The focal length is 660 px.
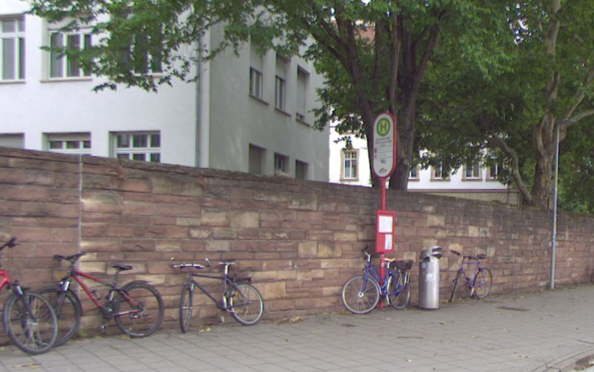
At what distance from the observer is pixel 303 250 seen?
11.2 m

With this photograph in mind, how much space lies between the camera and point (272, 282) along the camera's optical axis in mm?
10765

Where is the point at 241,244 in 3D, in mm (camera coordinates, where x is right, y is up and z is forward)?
(-831, -877, 10392)

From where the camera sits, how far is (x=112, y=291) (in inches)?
337

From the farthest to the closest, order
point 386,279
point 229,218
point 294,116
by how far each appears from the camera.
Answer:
point 294,116, point 386,279, point 229,218

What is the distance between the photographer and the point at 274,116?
23.8 m

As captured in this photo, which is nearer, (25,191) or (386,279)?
(25,191)

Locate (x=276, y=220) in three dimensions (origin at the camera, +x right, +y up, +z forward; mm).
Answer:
(-297, -545, 10867)

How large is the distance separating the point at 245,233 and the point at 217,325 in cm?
148

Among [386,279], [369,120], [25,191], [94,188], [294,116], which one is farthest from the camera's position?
[294,116]

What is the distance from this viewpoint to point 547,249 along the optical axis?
17.4 m

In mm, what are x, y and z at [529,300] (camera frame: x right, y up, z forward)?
(5081, -2386, 13682)

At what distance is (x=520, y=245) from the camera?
16.3m

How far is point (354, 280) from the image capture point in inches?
448

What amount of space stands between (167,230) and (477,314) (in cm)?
554

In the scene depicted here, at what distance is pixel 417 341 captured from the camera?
28.3 feet

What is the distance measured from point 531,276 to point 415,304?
566 cm

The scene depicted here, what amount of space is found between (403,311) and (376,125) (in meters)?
3.38

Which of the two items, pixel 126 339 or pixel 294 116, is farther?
pixel 294 116

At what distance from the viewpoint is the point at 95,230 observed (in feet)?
29.3

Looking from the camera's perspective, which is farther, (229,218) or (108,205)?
(229,218)

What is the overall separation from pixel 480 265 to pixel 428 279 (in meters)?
3.16

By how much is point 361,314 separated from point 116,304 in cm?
429
